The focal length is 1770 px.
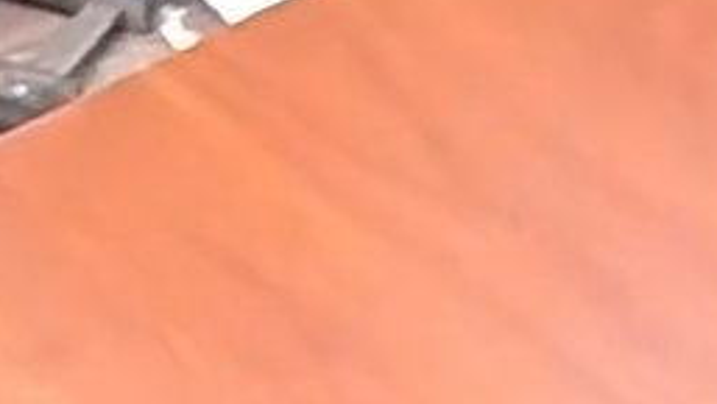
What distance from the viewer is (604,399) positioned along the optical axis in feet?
2.192

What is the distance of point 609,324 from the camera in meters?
0.692

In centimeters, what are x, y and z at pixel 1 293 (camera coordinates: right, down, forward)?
(-13.9, 3.6, 70.3)

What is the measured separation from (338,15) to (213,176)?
128 mm

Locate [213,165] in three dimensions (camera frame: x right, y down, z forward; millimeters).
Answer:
(-62, -16, 765)

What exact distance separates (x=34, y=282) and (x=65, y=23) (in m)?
0.185

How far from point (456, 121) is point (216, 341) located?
0.166 metres

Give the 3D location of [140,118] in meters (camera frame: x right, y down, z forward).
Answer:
(-0.096, -0.037, 0.787)

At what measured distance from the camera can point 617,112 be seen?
2.562 ft

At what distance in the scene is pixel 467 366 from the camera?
2.238 ft

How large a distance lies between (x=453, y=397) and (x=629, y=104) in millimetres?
183

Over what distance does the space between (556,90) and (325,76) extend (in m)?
0.106

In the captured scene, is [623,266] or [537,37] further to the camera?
[537,37]

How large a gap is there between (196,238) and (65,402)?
0.098 metres

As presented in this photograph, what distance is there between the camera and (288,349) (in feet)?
2.257

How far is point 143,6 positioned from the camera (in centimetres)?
86.2

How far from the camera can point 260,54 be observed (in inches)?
32.51

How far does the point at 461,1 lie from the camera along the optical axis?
852 millimetres

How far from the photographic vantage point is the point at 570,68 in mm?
809
